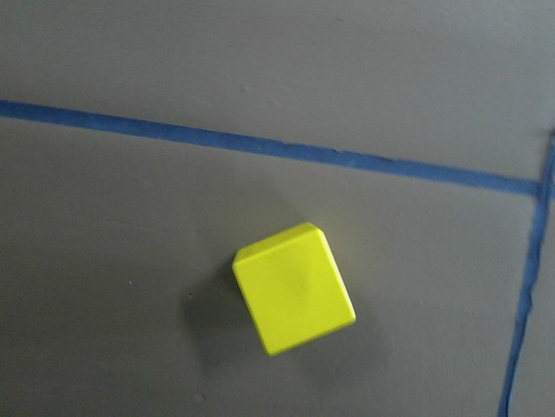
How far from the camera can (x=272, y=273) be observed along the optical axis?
201 mm

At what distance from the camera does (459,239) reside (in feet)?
0.840

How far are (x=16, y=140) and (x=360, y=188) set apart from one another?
211 millimetres

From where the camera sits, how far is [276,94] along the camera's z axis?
0.247 meters

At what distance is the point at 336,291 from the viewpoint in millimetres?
203

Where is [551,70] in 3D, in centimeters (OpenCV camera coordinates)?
(17.2, -8.8, 25.2)

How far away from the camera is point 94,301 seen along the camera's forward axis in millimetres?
249

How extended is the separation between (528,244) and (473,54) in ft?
0.410

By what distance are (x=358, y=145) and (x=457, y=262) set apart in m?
0.098

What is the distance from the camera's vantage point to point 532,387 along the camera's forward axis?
10.36 inches

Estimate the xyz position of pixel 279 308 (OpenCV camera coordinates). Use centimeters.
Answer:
(0.1, 4.9, 20.2)

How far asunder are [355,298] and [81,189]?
18.2cm

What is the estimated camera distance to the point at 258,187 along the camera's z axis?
249 mm

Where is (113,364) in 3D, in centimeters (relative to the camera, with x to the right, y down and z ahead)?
(-10.3, 9.6, 25.2)

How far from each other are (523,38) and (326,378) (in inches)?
9.70

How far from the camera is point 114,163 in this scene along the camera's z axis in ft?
0.805

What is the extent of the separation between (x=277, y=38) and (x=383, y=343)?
20.1 centimetres

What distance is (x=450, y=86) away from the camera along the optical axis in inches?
9.85
